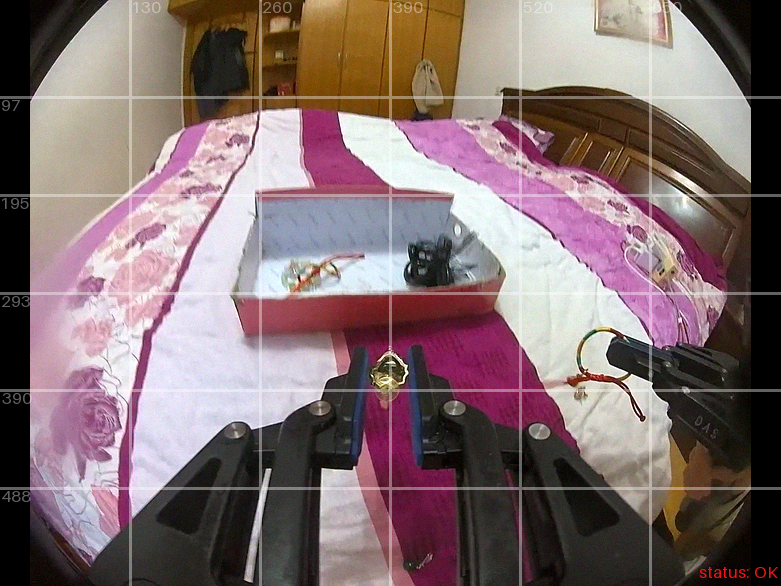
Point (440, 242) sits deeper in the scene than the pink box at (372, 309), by 3.1 in.
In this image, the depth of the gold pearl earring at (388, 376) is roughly 4.5 in.
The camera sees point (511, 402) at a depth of 8.3 in.
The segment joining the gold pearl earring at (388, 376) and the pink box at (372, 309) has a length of 5.1 in.
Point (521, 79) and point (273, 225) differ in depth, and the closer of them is point (273, 225).
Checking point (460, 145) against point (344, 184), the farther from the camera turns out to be point (460, 145).
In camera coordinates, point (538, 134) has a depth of 50.4 in.
